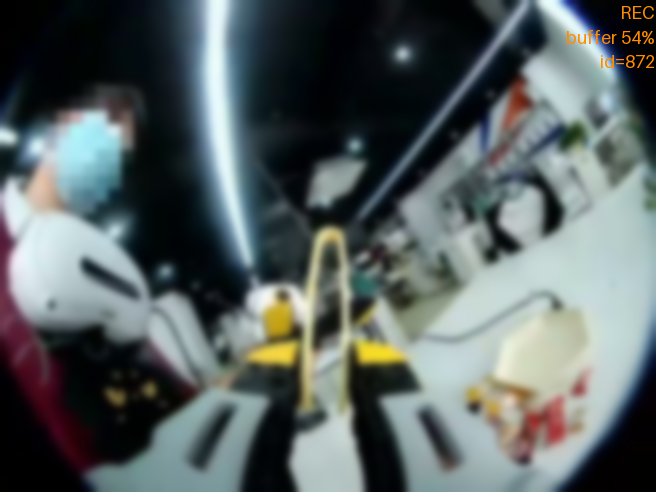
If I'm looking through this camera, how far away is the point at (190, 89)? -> 4.1 ft
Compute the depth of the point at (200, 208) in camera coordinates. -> 8.8 ft
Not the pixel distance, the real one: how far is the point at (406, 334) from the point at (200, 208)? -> 11.0 ft
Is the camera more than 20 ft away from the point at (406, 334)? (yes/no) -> No
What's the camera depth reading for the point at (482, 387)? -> 0.8 ft
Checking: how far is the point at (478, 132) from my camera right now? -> 11.8 ft
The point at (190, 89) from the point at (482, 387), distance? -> 7.9 ft
